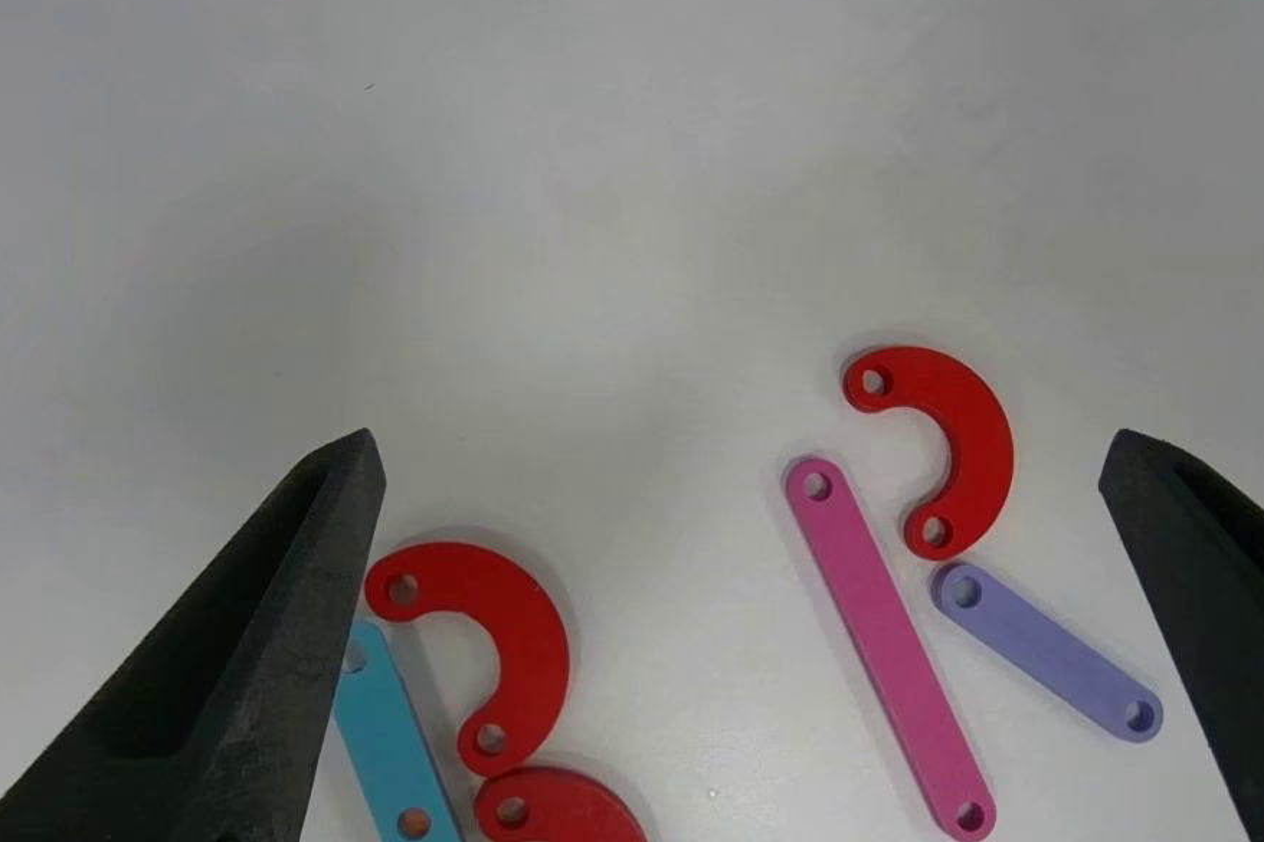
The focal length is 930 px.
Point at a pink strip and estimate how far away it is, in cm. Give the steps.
Position in the image: (824, 505)
Edge pixels: (803, 461), (978, 840)
Size in the image = sqrt((978 - 803)^2 + (840 - 461)^2) = 417 px
True size ≈ 13.1 cm
Depth = focal length * true size / size in the image = 930 * 13.1 / 417 = 29.2 cm
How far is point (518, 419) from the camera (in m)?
0.281
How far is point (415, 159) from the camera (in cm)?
28.1
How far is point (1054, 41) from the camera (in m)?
0.309
